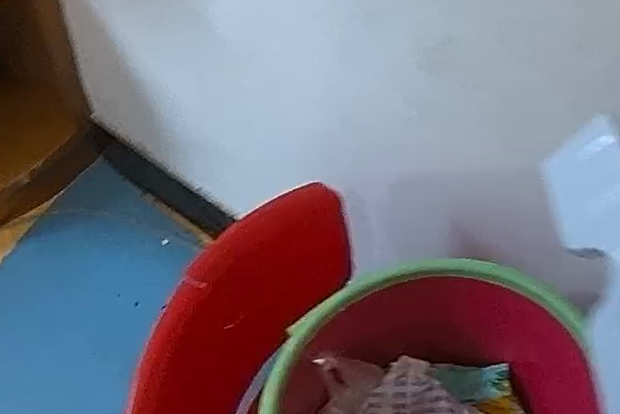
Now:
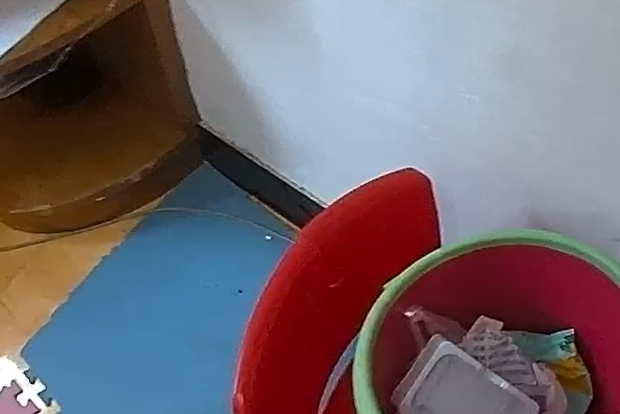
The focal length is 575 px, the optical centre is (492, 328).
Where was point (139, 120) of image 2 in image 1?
[29, 113]
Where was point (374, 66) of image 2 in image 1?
[278, 57]
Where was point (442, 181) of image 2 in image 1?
[356, 193]
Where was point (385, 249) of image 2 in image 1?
[290, 280]
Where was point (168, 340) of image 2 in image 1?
[64, 360]
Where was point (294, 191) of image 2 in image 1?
[191, 193]
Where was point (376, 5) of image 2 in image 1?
out of view
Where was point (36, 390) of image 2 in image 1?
out of view
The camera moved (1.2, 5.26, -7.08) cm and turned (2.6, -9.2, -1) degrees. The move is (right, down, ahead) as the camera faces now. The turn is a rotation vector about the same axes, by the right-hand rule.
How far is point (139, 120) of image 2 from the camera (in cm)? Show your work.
In image 1: (29, 113)
Lens distortion: too large to triangulate
Depth by eye ≈ 88.1 cm
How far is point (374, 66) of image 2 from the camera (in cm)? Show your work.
In image 1: (278, 57)
Lens distortion: too large to triangulate
Depth by eye ≈ 56.5 cm
